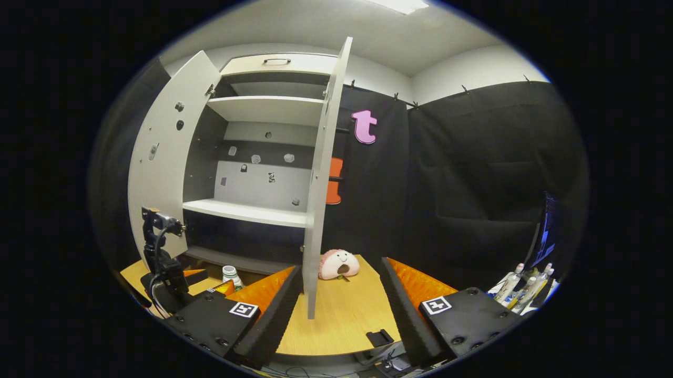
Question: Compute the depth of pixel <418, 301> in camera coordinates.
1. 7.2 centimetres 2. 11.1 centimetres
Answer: 1

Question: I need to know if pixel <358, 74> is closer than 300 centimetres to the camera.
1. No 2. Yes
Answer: 2

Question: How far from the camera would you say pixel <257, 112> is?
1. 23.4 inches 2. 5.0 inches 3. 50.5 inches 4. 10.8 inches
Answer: 1

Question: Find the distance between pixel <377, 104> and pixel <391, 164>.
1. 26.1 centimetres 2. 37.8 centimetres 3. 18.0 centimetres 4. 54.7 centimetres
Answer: 4

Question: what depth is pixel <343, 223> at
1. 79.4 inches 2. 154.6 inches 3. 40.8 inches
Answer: 3

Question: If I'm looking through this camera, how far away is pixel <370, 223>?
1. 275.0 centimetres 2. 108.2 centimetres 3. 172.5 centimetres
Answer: 2

